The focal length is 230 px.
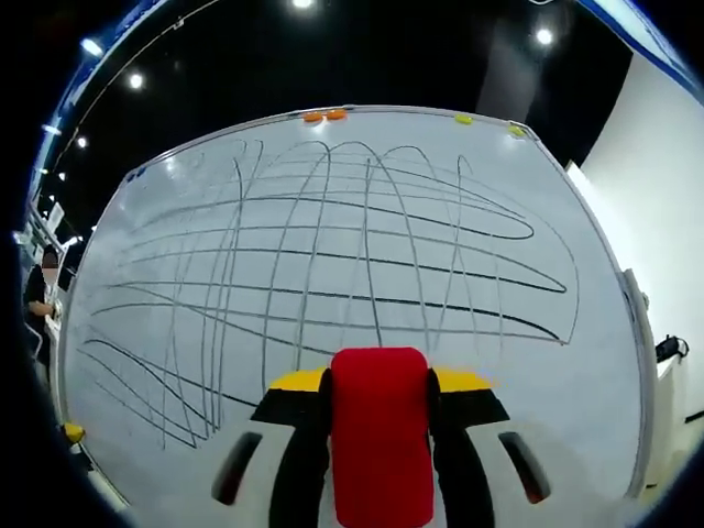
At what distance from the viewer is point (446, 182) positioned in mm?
215

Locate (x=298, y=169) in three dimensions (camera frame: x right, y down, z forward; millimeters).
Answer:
(-80, -104, 224)

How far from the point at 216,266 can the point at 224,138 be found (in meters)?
0.28

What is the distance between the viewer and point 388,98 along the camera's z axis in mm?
1195

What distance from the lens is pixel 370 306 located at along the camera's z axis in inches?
5.82

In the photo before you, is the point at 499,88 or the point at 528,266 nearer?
the point at 528,266

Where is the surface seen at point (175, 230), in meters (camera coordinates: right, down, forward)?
(-0.223, -0.041, 0.189)

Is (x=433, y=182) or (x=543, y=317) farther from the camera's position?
(x=433, y=182)

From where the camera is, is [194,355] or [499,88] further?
[499,88]

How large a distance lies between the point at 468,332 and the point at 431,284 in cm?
4.2

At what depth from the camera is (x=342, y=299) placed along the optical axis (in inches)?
5.91

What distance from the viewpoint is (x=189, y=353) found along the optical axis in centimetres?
12.7

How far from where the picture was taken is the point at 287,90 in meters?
0.87

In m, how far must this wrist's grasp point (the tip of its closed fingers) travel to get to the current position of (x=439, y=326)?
0.04

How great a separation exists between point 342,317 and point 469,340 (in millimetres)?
82

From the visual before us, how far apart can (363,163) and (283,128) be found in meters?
0.17

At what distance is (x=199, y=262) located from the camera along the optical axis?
0.547ft

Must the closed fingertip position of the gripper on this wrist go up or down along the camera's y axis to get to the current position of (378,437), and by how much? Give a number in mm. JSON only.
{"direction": "down", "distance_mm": 22}

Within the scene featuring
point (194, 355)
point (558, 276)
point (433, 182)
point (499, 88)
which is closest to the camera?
point (194, 355)

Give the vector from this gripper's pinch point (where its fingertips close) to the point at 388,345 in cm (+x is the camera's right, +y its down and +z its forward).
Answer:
(-0.2, -0.8, 0.6)

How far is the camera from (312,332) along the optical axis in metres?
0.14

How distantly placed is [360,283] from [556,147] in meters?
2.55

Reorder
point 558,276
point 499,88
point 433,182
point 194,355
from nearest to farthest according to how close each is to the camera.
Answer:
point 194,355, point 558,276, point 433,182, point 499,88

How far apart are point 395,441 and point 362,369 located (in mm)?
39

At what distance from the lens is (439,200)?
0.654ft

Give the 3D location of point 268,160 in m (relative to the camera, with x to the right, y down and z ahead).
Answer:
(-0.125, -0.129, 0.239)

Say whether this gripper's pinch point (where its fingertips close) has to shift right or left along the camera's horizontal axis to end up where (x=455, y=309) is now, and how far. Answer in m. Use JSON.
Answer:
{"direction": "right", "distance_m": 0.044}
